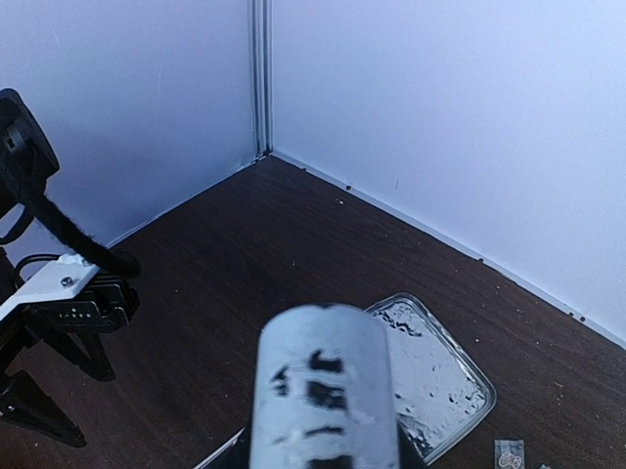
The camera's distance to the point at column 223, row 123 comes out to 59.6 centimeters.
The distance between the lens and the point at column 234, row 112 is 60.3 centimeters.
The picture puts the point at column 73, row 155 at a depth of 38.5 centimeters.
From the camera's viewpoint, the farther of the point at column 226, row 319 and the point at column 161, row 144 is the point at column 161, row 144.
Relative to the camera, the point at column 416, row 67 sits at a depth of 41.5 centimeters.
